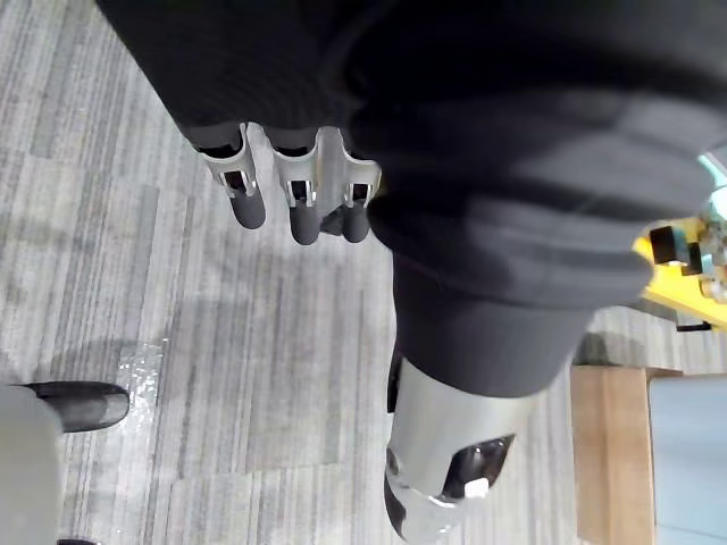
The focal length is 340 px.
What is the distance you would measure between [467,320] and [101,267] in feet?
2.077

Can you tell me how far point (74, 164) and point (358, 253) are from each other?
1.647 ft

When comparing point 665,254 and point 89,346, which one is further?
point 665,254

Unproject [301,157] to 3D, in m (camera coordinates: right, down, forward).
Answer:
(-0.029, -0.051, 0.139)

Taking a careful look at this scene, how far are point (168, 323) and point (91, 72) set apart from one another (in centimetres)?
42.9

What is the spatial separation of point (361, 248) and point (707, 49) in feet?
2.412

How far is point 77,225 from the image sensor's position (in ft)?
1.711

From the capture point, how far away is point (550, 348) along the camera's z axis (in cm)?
6.6

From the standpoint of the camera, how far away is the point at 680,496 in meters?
0.887

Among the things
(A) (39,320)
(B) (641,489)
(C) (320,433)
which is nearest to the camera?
(A) (39,320)

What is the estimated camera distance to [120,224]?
54.7 centimetres

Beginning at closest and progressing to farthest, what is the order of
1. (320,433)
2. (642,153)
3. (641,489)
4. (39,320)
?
(642,153) → (39,320) → (320,433) → (641,489)

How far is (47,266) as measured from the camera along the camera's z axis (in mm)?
496

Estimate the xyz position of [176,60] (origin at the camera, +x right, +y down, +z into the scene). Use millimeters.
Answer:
(-36, -41, 63)

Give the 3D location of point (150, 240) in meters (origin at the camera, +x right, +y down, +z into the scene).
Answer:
(-0.362, -0.072, 0.562)

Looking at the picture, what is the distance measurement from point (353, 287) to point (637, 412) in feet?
3.074

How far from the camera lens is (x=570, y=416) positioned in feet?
3.827

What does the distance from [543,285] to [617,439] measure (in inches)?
51.28

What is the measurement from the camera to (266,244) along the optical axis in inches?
25.69

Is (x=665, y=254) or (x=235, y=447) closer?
(x=235, y=447)

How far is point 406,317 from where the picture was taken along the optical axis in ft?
0.248

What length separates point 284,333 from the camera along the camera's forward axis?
646 mm

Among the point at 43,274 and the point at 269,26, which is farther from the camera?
the point at 43,274
